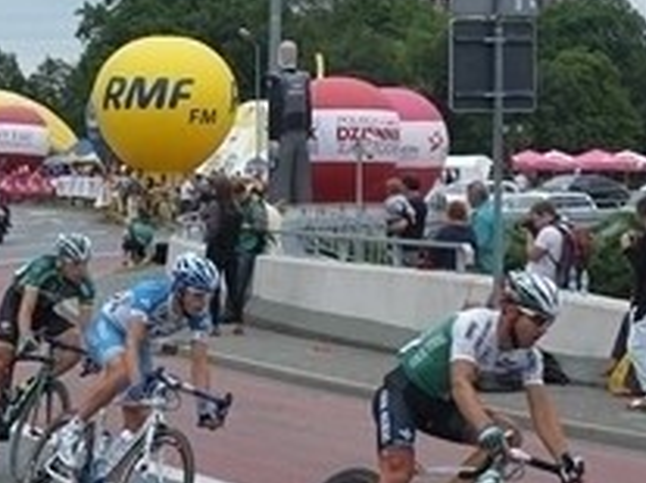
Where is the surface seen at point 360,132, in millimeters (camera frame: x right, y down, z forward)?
(824, -2436, 49352)

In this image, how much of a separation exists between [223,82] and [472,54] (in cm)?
3272

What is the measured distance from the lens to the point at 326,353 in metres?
23.7

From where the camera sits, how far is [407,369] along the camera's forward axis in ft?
30.8

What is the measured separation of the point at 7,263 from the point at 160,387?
37.5 meters

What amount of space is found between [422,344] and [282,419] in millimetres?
9538

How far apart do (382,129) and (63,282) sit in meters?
38.5

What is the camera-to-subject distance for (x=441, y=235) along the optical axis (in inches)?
1010

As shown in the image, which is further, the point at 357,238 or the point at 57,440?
the point at 357,238

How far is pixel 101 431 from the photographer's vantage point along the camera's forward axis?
39.2 feet

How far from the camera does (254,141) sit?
191 feet

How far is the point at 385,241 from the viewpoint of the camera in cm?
2441

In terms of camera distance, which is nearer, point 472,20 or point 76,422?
point 76,422

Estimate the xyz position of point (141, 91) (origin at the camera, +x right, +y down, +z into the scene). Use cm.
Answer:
(-407, -339, 4955)

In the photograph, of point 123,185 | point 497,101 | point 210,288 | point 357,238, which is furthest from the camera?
point 123,185

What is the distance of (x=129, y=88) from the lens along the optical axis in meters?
49.7

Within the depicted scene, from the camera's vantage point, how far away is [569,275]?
942 inches

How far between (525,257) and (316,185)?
24.6 metres

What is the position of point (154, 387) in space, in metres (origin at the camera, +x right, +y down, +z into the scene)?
(-0.87, 0.76, 11.42)

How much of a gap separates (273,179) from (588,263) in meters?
4.04

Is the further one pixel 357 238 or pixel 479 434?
pixel 357 238

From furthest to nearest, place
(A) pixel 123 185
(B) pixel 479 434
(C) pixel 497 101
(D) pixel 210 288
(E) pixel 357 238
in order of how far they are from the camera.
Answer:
(A) pixel 123 185 > (E) pixel 357 238 > (C) pixel 497 101 > (D) pixel 210 288 > (B) pixel 479 434

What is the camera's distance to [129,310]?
37.4ft
